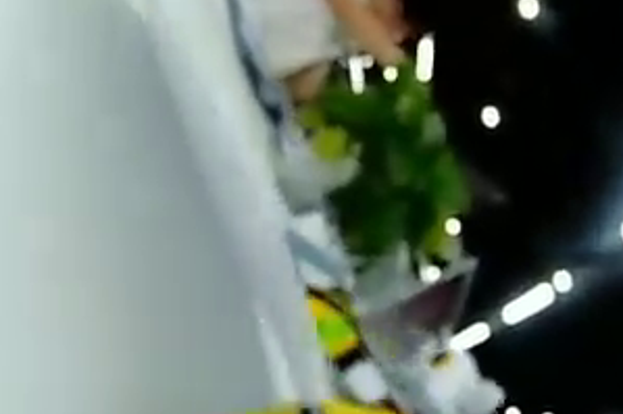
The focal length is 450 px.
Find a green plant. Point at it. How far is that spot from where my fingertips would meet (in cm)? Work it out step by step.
Where the fingertips would meet: at (317, 370), depth ~ 12.4 cm
Green plant: at (409, 188), depth ~ 60.6 cm
Forward = object depth - fingertip depth = 60.6 - 12.4 = 48.2 cm
Right of the fingertips ~ 11.7 cm
Down from the fingertips ~ -6.6 cm
Straight-line distance = sqrt(forward**2 + right**2 + down**2) = sqrt(48.2**2 + 11.7**2 + (-6.6)**2) = 50.0 cm
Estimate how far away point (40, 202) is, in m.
0.09
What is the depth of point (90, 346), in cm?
8.8
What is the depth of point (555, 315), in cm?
408.8
